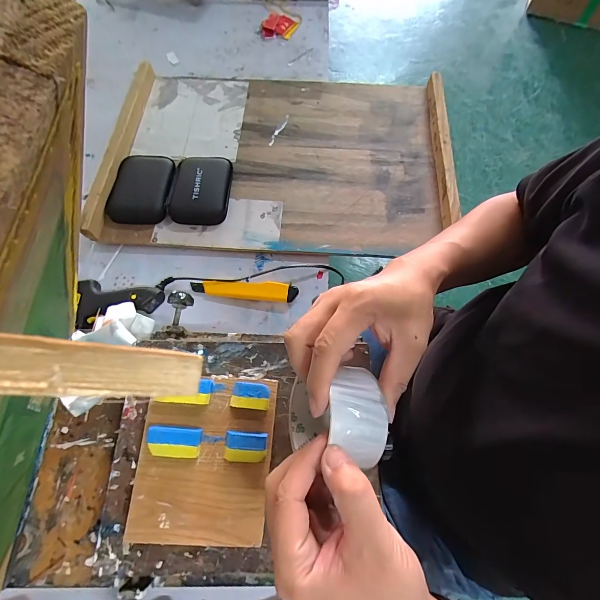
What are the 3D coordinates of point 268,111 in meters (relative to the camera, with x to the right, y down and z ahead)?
(-0.061, -0.366, 0.621)

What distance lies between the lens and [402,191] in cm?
55.6

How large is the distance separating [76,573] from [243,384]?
0.861ft

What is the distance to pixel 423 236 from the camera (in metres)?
0.516

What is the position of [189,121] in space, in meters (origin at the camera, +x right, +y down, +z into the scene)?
(-0.213, -0.342, 0.613)

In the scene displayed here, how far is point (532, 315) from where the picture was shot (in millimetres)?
248

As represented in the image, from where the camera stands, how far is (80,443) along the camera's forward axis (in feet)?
1.264

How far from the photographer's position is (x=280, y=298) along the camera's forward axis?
0.480 meters

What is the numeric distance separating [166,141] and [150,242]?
0.223 meters

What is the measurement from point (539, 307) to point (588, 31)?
8.309 feet

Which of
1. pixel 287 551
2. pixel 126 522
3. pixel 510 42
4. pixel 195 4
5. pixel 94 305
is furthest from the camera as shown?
pixel 510 42

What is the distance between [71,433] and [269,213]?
1.358 ft

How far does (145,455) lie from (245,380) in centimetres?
12.8

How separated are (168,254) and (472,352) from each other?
1.499 feet

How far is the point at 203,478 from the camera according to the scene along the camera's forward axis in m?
0.333

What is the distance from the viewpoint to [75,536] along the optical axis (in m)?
0.352

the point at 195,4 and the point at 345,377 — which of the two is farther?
the point at 195,4

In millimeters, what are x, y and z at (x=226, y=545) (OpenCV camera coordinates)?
(-72, 242, 315)

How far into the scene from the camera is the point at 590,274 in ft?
0.681

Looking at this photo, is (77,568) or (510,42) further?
(510,42)

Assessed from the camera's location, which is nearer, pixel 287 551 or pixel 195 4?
pixel 287 551

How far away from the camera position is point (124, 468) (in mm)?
342

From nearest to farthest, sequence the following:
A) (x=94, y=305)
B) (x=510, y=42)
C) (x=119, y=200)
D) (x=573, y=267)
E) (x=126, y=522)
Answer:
(x=573, y=267) → (x=126, y=522) → (x=94, y=305) → (x=119, y=200) → (x=510, y=42)
